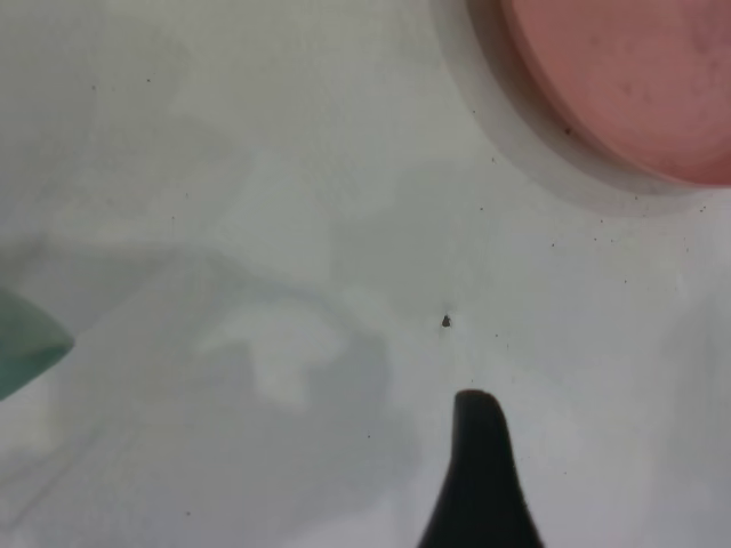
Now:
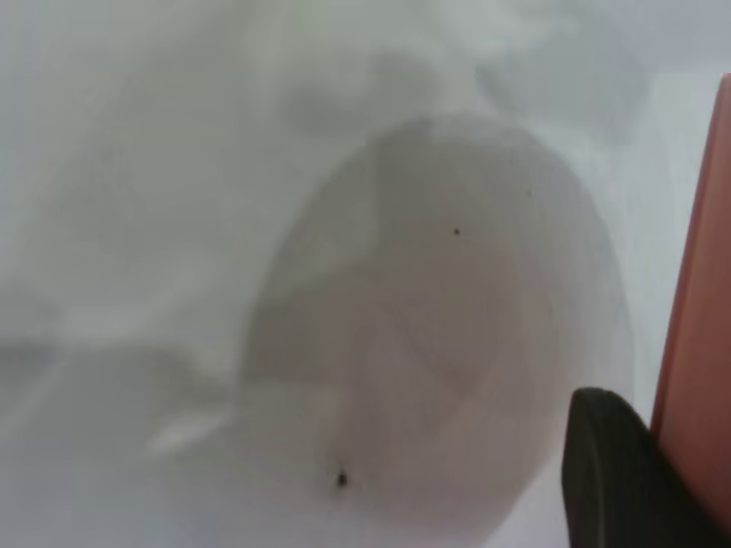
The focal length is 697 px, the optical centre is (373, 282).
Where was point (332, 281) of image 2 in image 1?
[453, 165]
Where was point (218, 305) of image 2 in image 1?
[362, 175]
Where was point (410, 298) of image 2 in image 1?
[517, 187]
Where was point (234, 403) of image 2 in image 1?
[369, 253]
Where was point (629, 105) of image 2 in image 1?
out of view
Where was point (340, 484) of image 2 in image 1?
[444, 325]
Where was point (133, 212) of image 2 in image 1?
[303, 94]
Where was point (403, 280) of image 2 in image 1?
[512, 171]
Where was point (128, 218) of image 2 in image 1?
[300, 98]
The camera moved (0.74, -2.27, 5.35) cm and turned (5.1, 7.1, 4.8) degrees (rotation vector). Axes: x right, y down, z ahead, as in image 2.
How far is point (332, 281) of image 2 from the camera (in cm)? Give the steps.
In image 1: (453, 165)
Lens distortion: small
Without the rotation = (453, 165) rotated by (-5.1, -7.1, -4.8) degrees = (359, 226)
Shift in y = 226 - 281 = -55 px
Pixels from centre = 226 - 282 = -56 px
Depth = (focal length * move down - pixels from centre * move ahead) / shift = (697 * (-2.27) - (-56) * 5.35) / (-55) = (-1582.19 - (-299.6)) / (-55) = -1282.59 / (-55) = 23.3 cm
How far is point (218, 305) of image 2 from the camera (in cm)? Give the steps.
In image 1: (362, 175)
Lens distortion: small
Without the rotation = (362, 175) rotated by (-5.1, -7.1, -4.8) degrees = (269, 242)
Shift in y = 242 - 305 = -63 px
Pixels from centre = 242 - 282 = -40 px
Depth = (focal length * move down - pixels from centre * move ahead) / shift = (697 * (-2.27) - (-40) * 5.35) / (-63) = (-1582.19 - (-214)) / (-63) = -1368.19 / (-63) = 21.7 cm
